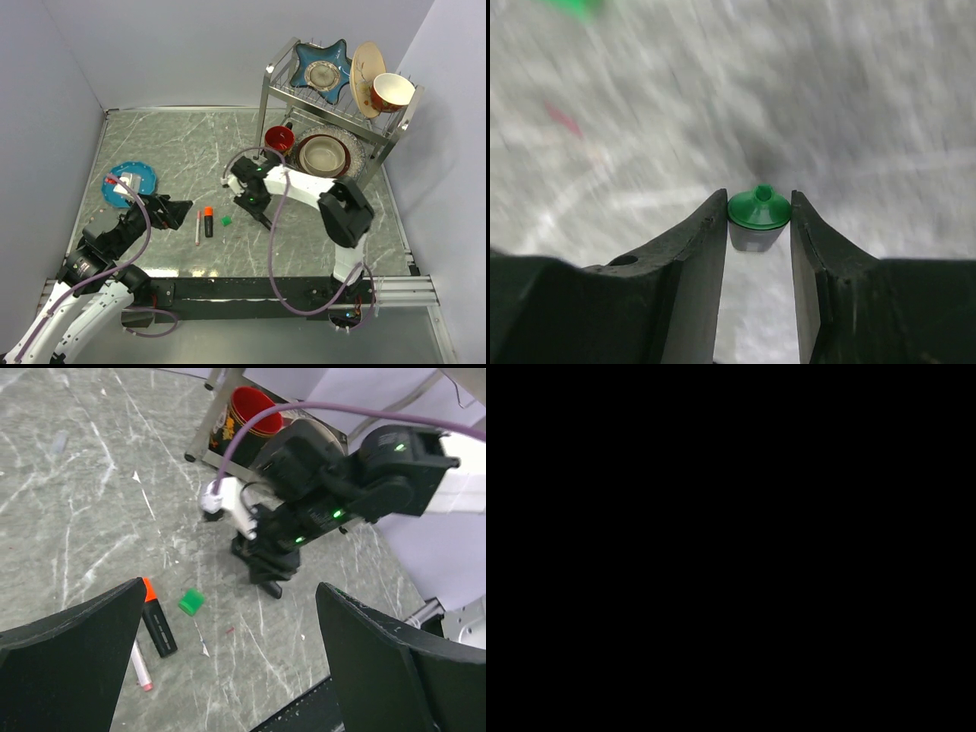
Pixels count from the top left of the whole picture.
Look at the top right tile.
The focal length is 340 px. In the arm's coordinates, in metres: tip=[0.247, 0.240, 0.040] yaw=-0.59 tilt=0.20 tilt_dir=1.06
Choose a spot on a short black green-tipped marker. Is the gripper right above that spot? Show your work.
Short black green-tipped marker: at (759, 208)
Spot straight below the gripper: (758, 198)
Offset right in the picture: about 0.002 m
Offset up in the picture: about 0.008 m (measured in the arm's xy plane; from this camera angle, the point appears below the landing spot)
Picture right, in the arm's axes = (cos(yaw), sin(yaw)) = (cos(-0.59), sin(-0.59)) = (0.831, -0.556)
Picture up, in the arm's axes = (-sin(yaw), cos(yaw)) = (0.556, 0.831)
Move = offset right * picture right + offset up * picture up = 0.002 * (0.831, -0.556) + 0.008 * (0.556, 0.831) = (0.006, 0.006) m
Target = tip + move = (0.247, 0.240) + (0.006, 0.006) = (0.253, 0.246) m
Distance to move = sqrt(0.006^2 + 0.006^2) = 0.008 m
Lined up (within 0.02 m)? 0.008 < 0.02, so yes
